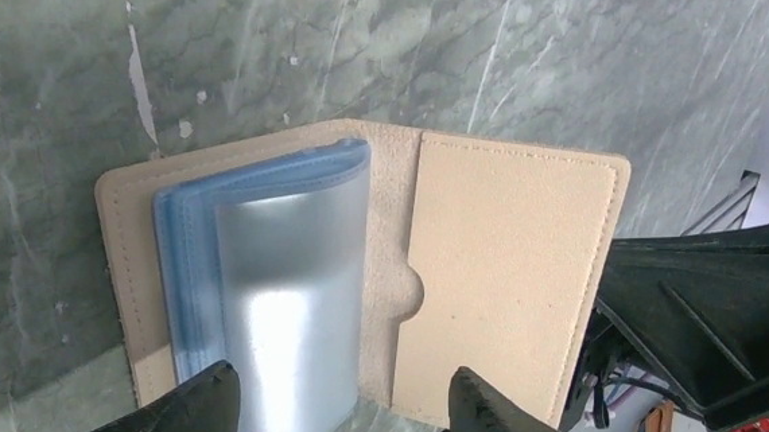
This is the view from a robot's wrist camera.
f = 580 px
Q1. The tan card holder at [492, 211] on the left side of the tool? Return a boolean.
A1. False

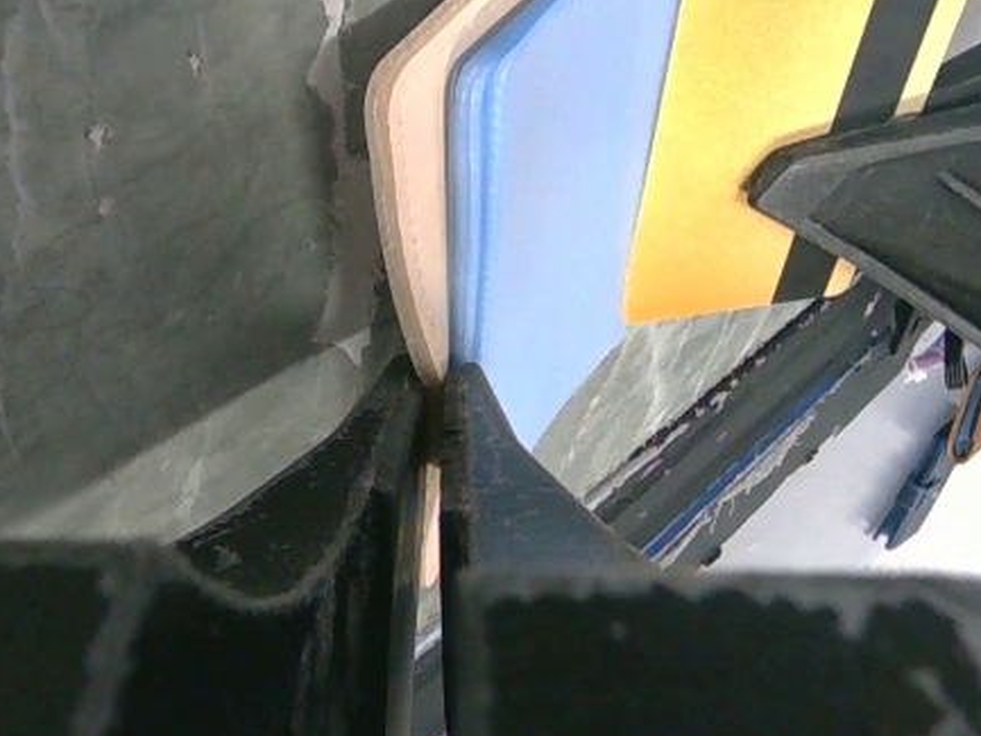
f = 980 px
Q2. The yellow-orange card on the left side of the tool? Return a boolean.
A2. False

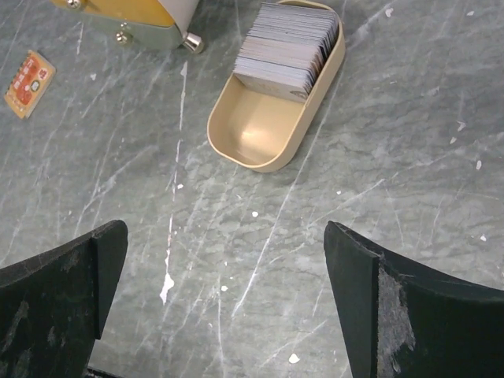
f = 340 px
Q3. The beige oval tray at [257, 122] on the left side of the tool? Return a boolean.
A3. False

